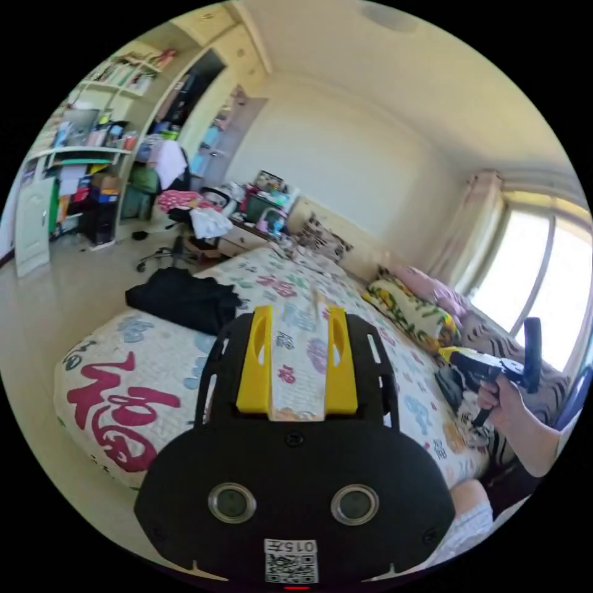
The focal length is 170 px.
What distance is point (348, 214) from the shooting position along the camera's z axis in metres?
2.060

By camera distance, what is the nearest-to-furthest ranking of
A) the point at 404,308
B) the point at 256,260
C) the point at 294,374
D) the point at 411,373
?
the point at 294,374 < the point at 411,373 < the point at 256,260 < the point at 404,308

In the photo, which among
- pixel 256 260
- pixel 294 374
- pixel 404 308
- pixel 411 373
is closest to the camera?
pixel 294 374

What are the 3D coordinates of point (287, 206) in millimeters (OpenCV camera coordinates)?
(-132, -1180, 1952)

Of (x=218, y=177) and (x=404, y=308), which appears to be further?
(x=218, y=177)

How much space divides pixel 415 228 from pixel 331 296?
1.897 meters

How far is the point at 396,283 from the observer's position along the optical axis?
164.6cm

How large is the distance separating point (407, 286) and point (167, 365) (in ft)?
6.370

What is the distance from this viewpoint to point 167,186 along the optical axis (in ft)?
2.910

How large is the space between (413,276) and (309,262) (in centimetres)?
108.9

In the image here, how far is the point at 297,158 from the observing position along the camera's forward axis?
1.800m

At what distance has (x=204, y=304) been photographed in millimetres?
410

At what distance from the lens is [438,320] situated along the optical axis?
1.088 metres

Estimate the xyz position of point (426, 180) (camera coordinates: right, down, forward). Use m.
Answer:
(1.751, -1.668, 1.614)

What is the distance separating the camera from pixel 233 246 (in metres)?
1.804

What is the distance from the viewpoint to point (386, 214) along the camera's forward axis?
1.966 m

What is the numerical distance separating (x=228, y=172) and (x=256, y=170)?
43.2cm

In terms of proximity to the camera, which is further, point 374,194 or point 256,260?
point 374,194

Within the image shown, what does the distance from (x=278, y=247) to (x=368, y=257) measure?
1.254 metres

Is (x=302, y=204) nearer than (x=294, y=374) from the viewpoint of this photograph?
No

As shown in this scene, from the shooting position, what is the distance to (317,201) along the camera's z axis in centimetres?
203.8

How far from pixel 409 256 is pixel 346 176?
1415 millimetres

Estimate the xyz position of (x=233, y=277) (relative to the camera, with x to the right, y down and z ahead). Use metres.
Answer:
(-0.290, -0.113, 0.737)
